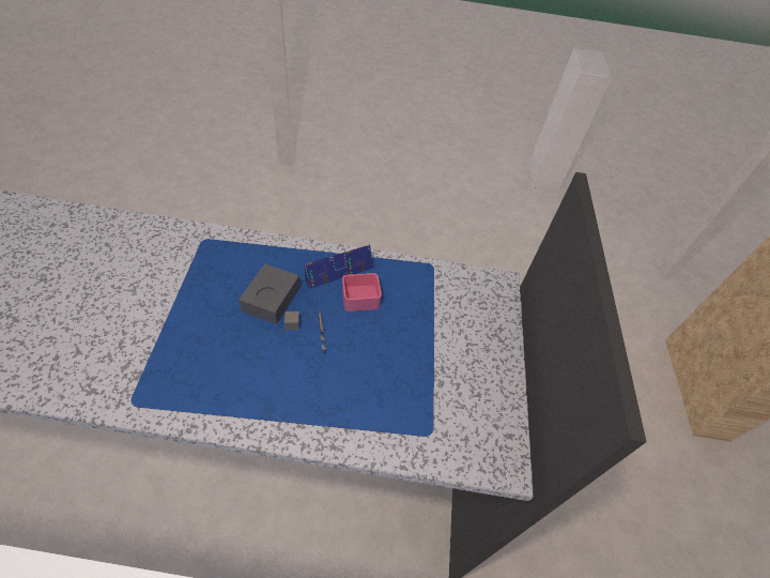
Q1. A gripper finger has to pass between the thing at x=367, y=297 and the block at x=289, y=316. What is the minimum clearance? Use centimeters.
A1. 9.9

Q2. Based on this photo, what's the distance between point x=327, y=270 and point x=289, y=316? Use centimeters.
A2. 14.8

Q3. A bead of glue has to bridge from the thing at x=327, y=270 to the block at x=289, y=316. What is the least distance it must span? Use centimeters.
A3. 8.5

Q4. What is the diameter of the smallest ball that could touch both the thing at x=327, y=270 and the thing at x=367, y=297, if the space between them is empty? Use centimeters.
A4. 2.5

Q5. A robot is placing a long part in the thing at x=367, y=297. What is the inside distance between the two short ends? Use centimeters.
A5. 7.3

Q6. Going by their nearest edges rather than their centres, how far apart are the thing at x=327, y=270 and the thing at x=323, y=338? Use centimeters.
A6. 7.4

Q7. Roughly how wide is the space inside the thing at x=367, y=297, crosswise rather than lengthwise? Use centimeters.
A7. 6.4

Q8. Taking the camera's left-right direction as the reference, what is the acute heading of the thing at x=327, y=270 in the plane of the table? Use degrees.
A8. 27

